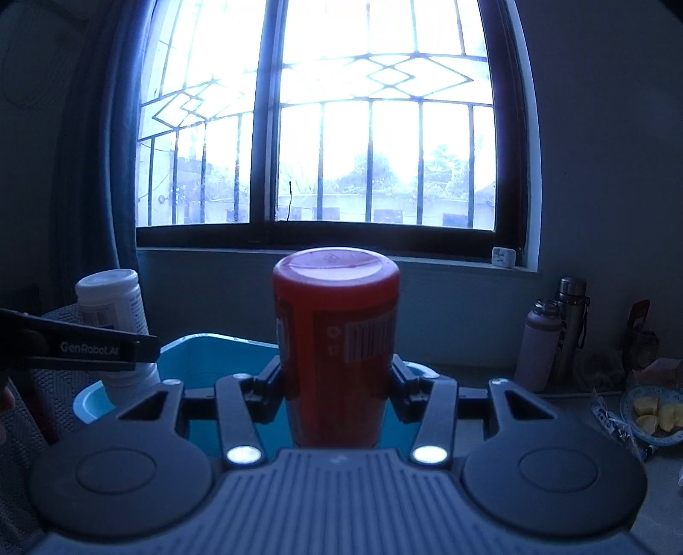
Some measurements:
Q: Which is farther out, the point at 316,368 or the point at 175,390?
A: point at 316,368
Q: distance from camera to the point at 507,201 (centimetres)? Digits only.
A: 74.6
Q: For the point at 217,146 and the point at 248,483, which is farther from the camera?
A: point at 217,146
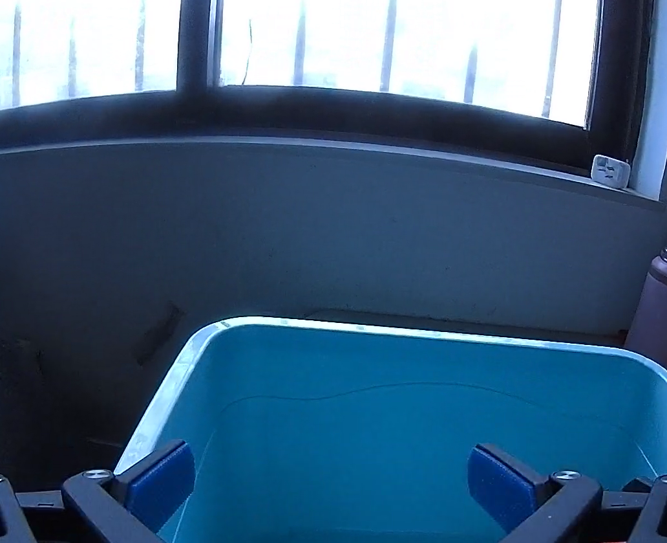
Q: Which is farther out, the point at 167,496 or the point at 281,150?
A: point at 281,150
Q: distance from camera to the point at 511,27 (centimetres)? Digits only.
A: 73.0
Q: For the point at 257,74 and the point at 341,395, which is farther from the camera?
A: point at 257,74
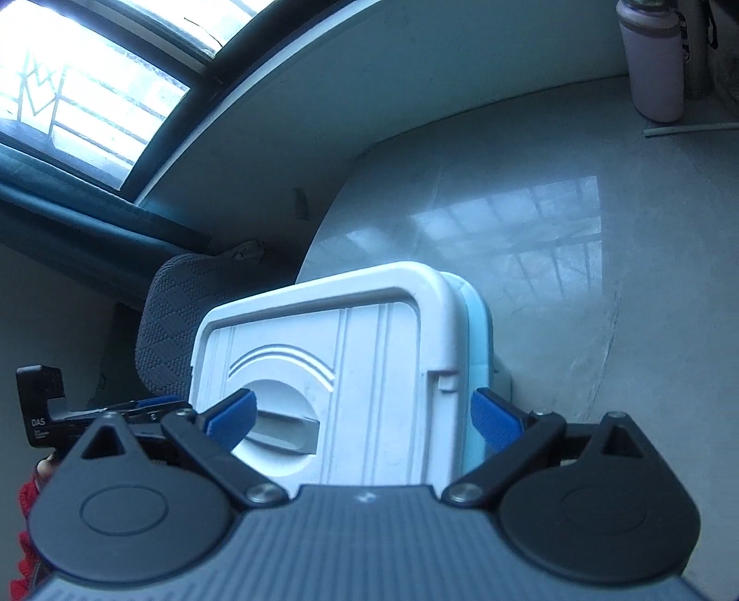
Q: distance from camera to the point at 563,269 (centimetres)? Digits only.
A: 31.5
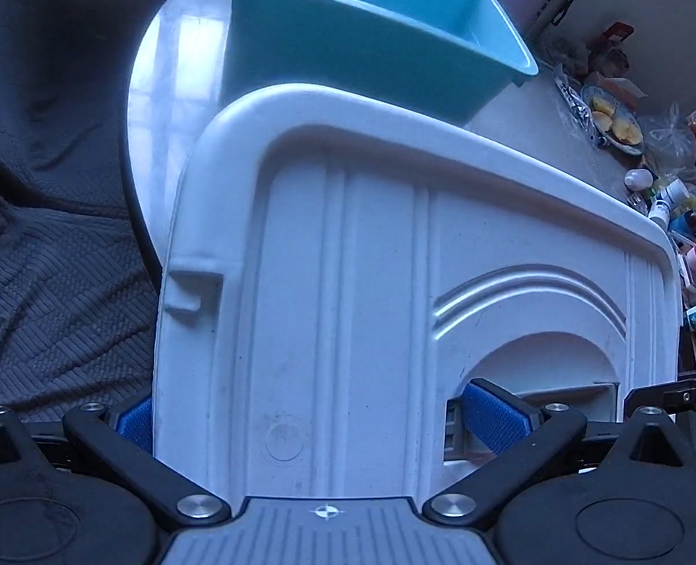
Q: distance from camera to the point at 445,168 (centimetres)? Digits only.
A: 13.6
